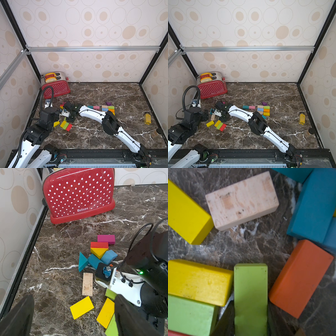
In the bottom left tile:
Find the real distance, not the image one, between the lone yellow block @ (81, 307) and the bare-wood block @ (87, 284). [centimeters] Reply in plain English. Close to 5.9 cm.
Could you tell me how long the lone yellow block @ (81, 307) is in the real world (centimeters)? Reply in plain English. close to 6.0 cm
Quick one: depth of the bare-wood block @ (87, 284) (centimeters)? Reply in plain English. 32.6 cm, roughly.
